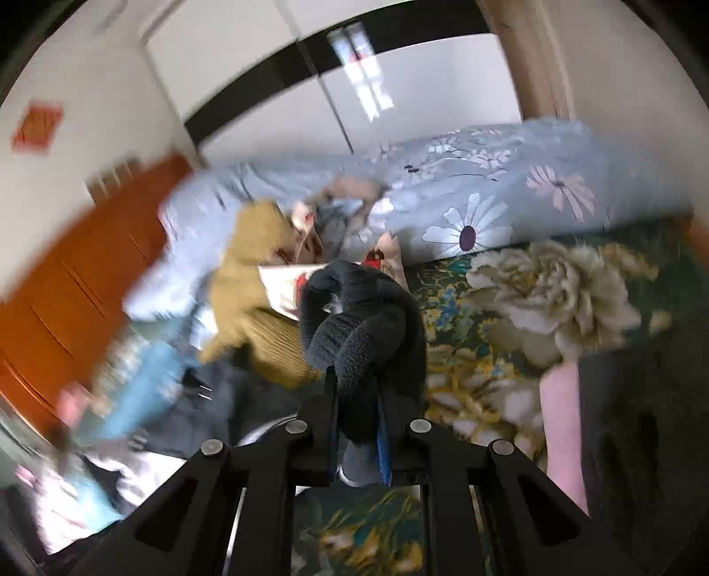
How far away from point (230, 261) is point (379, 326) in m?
0.461

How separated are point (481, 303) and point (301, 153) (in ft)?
5.003

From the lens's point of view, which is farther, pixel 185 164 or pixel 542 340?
pixel 185 164

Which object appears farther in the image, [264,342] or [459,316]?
[264,342]

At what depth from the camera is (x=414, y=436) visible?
70 mm

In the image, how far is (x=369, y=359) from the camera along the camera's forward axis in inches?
4.18

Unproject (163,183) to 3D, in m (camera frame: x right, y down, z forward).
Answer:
(-1.081, -0.688, 1.149)

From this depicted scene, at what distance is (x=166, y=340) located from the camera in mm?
675

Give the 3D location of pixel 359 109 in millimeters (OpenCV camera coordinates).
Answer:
(33, -1059, 1193)

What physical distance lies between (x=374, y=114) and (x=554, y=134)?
956 millimetres

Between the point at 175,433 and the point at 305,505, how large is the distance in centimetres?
28.5

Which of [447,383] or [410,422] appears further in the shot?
[447,383]

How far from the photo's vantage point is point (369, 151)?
1.037 m

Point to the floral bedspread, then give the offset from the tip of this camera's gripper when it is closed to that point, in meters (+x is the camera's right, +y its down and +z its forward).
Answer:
[532, 301], offset (0.230, -0.040, 0.168)

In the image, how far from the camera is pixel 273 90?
116.2 centimetres

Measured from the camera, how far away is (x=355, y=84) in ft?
3.570

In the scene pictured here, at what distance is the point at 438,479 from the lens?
0.053 metres

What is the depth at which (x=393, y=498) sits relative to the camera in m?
0.206
